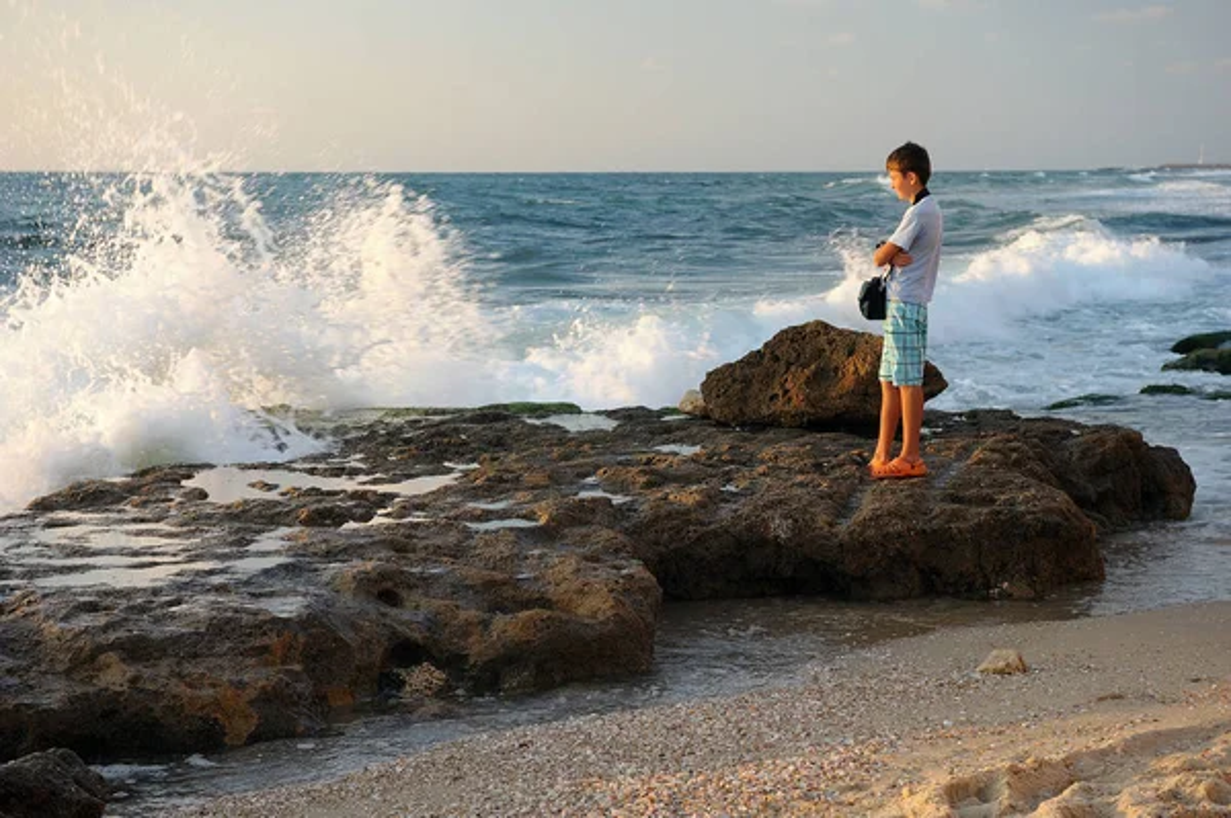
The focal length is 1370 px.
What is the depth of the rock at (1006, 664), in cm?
466.4
